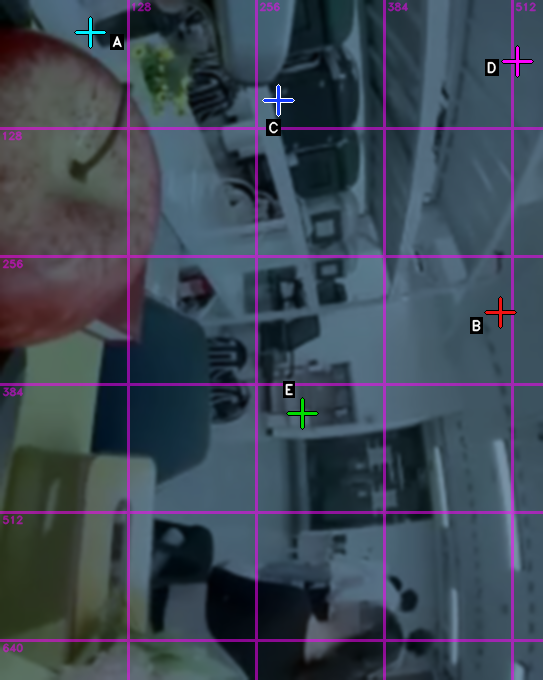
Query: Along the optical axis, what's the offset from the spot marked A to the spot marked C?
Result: 25.0 centimeters.
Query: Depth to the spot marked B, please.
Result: 381.2 centimeters.
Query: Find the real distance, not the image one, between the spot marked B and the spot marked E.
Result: 278.5 centimeters.
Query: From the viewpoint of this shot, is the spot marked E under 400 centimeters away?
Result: No.
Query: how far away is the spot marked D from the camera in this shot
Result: 85.6 centimeters.
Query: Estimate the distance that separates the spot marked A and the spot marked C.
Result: 50.5 centimeters.
